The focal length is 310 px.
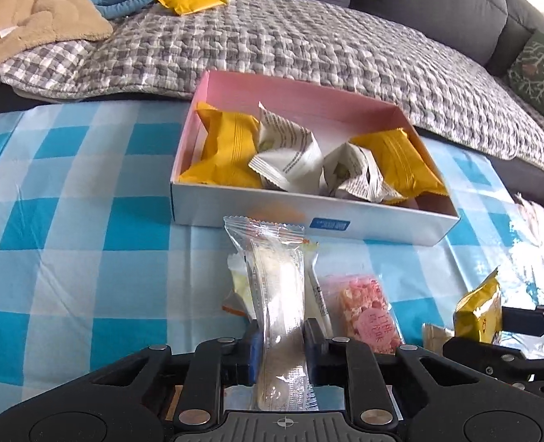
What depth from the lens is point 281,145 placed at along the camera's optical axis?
0.269 m

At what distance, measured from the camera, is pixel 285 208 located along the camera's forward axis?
0.765 feet

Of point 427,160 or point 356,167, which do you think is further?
point 427,160

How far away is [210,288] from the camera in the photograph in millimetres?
220

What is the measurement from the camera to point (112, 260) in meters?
0.216

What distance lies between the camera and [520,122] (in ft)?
1.683

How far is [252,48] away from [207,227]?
0.272m

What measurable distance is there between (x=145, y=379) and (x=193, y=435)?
0.027 m

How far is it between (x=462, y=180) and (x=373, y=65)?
21.2 centimetres

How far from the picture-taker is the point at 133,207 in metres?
0.251

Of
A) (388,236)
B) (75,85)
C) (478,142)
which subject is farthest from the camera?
(478,142)

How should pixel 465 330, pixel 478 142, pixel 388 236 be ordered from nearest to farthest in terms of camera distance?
pixel 465 330 → pixel 388 236 → pixel 478 142

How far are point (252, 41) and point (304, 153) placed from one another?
0.241 m

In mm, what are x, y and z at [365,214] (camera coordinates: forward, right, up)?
(242, 75, 6)

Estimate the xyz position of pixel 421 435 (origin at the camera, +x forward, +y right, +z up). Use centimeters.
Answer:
(4.6, 3.0, -4.2)

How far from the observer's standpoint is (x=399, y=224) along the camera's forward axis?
0.254 meters

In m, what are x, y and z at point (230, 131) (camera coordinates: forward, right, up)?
(0.256, -0.035, 0.076)

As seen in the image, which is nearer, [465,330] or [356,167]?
[465,330]

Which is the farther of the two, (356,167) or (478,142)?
(478,142)

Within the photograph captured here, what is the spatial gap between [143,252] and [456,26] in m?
1.089

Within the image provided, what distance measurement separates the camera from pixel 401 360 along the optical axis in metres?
0.084

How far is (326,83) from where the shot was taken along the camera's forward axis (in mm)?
387

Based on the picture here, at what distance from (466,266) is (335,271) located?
157 millimetres
